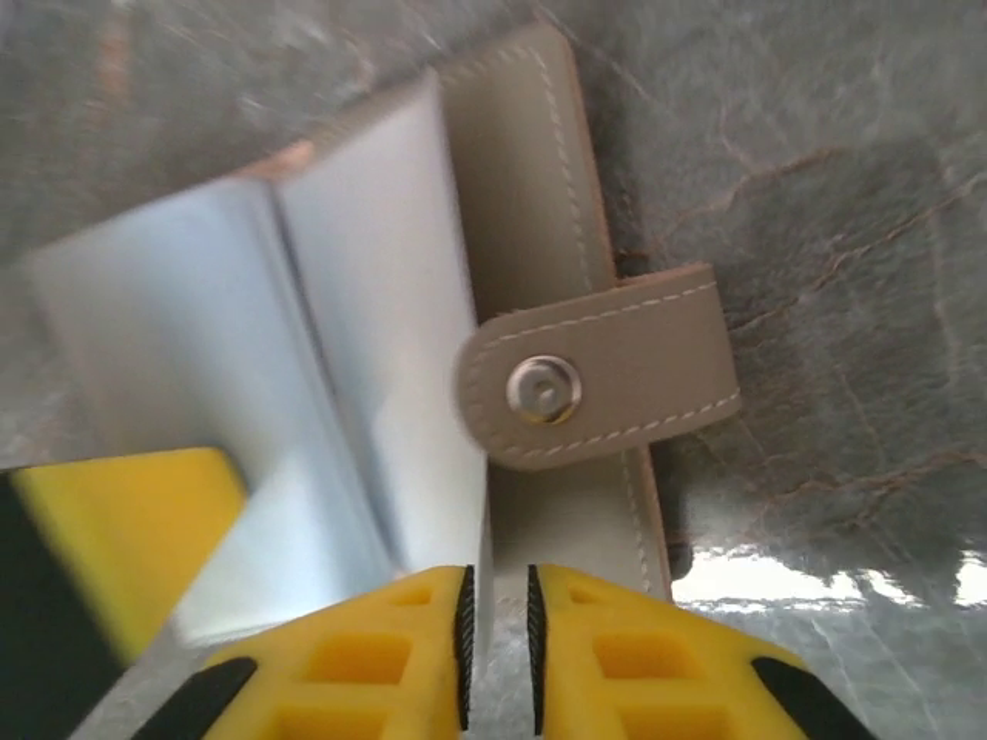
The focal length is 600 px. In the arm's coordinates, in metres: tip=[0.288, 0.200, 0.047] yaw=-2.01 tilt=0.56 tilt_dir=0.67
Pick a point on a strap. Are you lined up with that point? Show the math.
Strap: pixel (634, 370)
Spot straight below the gripper: (553, 539)
Error right in the picture ≈ 0.018 m
Error up in the picture ≈ 0.035 m
Picture right, in the arm's axes = (cos(yaw), sin(yaw)) = (cos(-2.01), sin(-2.01)) = (-0.425, -0.905)
Picture up, in the arm's axes = (-sin(yaw), cos(yaw)) = (0.905, -0.425)
Move = error right · picture right + error up · picture up = 0.018 · (-0.425, -0.905) + 0.035 · (0.905, -0.425) = (0.024, -0.031) m
New position = tip + move = (0.288, 0.200) + (0.024, -0.031) = (0.312, 0.169) m
Length of the move = √(0.024² + (-0.031)²) = 0.039 m
Lined up (within 0.02 m)? 0.039 ≥ 0.02, so no
